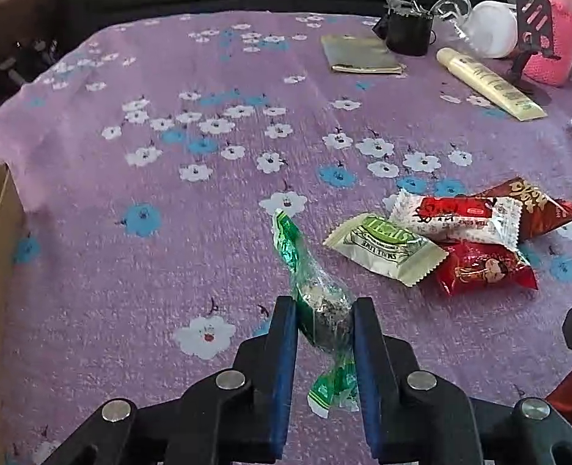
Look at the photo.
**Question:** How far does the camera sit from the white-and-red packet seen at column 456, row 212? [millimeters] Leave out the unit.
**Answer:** 184

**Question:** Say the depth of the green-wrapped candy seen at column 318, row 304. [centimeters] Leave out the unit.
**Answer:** 11.7

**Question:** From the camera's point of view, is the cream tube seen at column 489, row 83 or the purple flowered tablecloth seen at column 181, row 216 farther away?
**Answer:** cream tube

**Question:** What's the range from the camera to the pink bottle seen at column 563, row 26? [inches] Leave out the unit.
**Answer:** 12.3

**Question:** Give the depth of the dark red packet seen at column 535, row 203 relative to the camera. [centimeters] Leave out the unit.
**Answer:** 18.2

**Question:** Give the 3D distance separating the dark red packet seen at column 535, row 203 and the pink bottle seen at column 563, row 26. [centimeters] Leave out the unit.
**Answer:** 33.1

